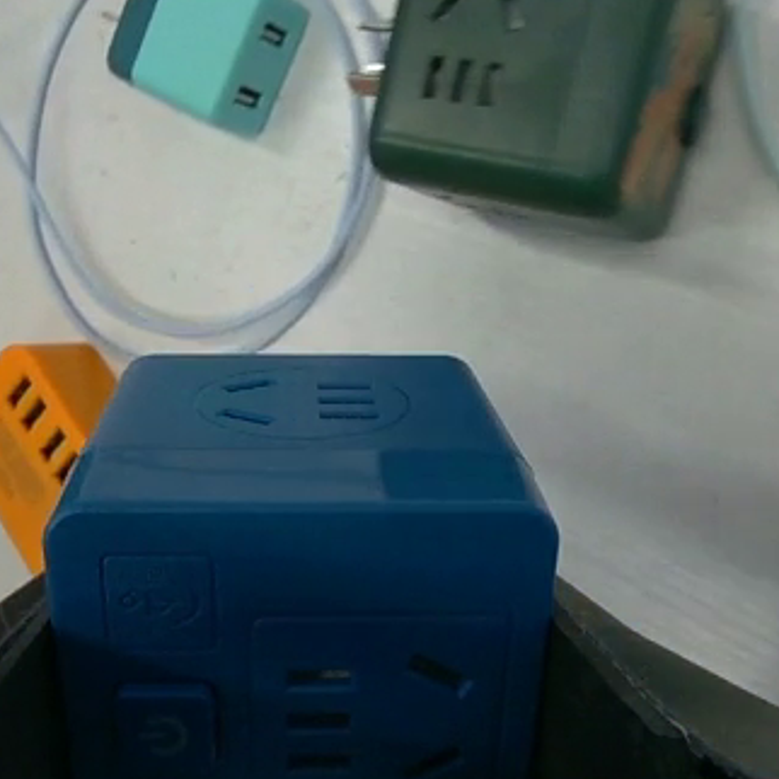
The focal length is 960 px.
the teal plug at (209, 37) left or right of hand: left
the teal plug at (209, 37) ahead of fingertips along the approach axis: 7 in
